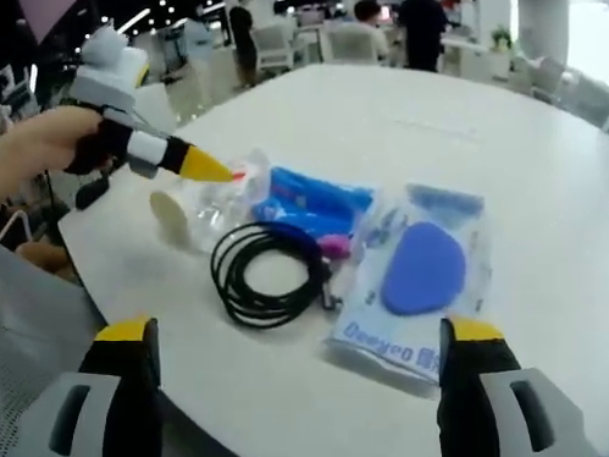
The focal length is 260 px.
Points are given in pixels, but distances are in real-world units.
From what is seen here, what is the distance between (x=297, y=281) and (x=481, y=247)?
0.193 m

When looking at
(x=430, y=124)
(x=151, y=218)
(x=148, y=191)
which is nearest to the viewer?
(x=151, y=218)

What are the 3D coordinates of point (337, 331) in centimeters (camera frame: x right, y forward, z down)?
(2.6, 18.9, 8.0)

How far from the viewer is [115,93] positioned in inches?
6.07

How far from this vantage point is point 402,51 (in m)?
2.082

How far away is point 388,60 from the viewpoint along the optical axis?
2109 mm

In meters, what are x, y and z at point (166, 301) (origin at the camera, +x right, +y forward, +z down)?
(-0.147, 0.243, 0.081)

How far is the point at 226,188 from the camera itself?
0.286 m

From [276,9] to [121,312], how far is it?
12.777 ft

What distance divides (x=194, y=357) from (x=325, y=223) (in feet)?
0.633

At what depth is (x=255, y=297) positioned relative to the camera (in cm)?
22.5

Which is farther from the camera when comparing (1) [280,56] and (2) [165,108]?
(1) [280,56]

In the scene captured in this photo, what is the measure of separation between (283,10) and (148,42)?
3.062 meters

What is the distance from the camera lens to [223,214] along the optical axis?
280 mm

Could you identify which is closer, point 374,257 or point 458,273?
point 458,273

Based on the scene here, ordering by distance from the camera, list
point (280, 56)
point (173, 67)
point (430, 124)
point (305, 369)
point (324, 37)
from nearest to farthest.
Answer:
point (305, 369)
point (430, 124)
point (280, 56)
point (324, 37)
point (173, 67)

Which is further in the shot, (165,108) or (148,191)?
(165,108)

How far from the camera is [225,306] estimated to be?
23.0cm

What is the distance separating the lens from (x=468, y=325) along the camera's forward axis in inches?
3.52

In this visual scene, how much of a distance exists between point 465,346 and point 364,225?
19.0cm

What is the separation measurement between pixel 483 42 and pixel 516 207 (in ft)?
17.568

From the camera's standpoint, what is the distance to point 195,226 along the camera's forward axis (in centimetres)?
27.9

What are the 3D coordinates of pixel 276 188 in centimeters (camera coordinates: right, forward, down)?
(-3.4, 31.1, -4.8)
